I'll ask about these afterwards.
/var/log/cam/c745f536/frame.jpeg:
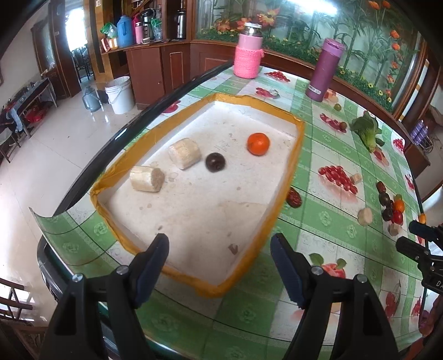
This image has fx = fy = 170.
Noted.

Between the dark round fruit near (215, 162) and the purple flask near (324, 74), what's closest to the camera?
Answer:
The dark round fruit.
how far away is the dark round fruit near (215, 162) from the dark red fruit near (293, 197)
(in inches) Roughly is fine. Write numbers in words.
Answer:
Four inches.
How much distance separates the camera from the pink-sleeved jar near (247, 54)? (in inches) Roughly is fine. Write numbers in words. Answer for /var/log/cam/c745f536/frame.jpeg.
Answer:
Fourteen inches.
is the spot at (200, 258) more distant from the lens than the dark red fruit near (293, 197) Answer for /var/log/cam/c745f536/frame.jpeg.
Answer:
No.
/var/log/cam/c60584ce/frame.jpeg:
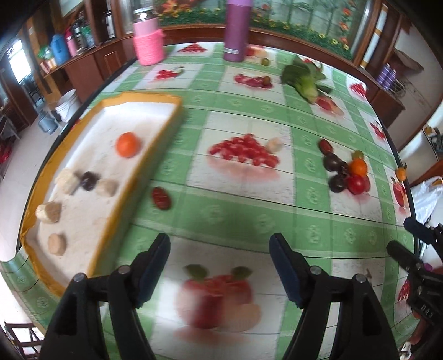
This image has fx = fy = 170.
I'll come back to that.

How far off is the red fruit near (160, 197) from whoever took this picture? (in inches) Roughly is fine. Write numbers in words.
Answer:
Seven inches.
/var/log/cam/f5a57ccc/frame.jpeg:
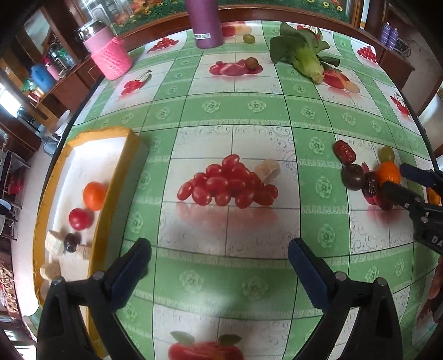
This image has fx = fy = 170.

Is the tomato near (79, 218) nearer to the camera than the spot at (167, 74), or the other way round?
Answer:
The tomato near (79, 218).
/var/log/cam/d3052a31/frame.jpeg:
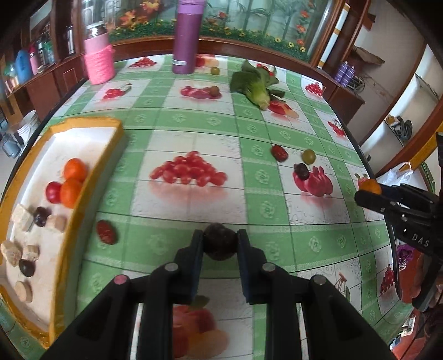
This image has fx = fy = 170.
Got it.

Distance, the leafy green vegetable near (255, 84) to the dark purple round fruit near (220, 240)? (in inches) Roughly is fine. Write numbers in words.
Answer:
Thirteen inches.
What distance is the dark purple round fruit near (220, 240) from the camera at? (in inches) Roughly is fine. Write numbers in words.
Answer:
Four inches.
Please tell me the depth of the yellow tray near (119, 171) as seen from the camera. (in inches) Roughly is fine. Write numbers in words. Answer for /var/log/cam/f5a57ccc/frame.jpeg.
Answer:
Six inches.
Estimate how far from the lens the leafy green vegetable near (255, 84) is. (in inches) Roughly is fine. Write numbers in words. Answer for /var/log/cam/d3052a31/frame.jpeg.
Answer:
Twelve inches.
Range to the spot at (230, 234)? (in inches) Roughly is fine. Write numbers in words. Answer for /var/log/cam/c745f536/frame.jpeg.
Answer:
Seven inches.
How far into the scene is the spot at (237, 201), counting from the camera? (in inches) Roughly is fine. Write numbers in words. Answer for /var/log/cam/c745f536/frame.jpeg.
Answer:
Eight inches.
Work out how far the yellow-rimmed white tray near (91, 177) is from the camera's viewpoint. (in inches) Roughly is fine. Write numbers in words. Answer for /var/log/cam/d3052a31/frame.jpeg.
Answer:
Five inches.
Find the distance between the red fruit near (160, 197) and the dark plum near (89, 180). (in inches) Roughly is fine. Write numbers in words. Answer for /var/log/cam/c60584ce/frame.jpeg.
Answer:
Four inches.
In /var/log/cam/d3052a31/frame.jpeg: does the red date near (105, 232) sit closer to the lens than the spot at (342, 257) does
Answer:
Yes.
